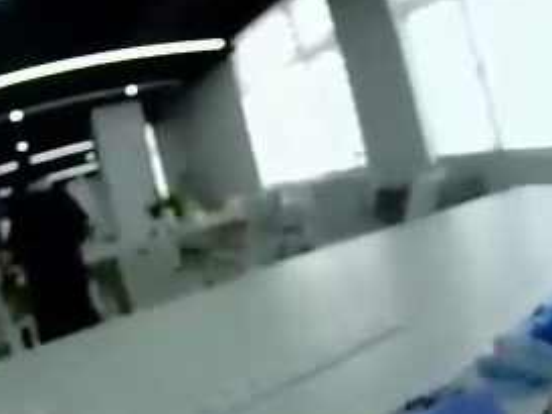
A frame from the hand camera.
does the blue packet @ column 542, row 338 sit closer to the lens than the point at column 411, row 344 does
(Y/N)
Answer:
Y
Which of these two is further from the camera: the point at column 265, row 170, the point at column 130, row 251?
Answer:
point at column 265, row 170
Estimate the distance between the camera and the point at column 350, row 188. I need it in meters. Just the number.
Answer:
2.78
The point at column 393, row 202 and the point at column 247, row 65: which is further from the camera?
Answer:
point at column 247, row 65
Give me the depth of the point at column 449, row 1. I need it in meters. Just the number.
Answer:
2.46
